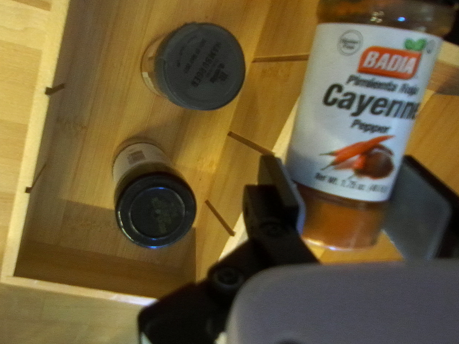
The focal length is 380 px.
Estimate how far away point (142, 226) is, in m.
0.205
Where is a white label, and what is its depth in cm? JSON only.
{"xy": [372, 61], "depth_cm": 12.5}
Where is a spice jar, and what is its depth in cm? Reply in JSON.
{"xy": [384, 23], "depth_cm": 12.2}
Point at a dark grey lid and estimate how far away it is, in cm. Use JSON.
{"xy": [201, 63], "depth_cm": 18.4}
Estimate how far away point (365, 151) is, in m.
0.131
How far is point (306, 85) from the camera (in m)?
0.145
